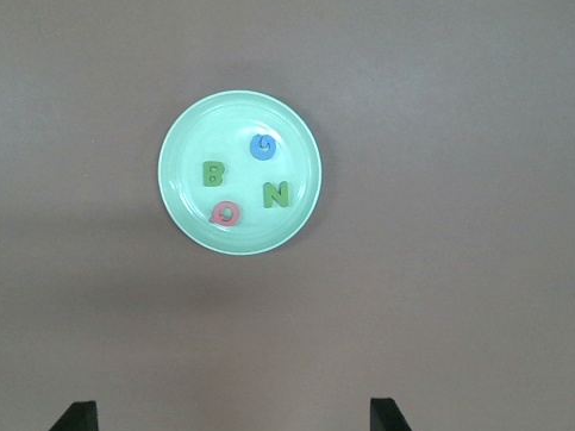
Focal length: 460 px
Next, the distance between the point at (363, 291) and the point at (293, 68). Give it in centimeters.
A straight line from the point at (363, 291) to the point at (293, 68) would be 29.5 cm long.

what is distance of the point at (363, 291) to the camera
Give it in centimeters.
In this image, the depth of the point at (363, 291) is roughly 60.9 cm.

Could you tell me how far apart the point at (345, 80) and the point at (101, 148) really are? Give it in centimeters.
From the point at (345, 80) to the point at (101, 148) it is 31.6 cm.

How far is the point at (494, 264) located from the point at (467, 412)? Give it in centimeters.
From the point at (494, 264) to the point at (467, 412) it is 21.3 cm.

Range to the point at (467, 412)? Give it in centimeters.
The range from the camera to the point at (467, 412) is 63.6 cm.

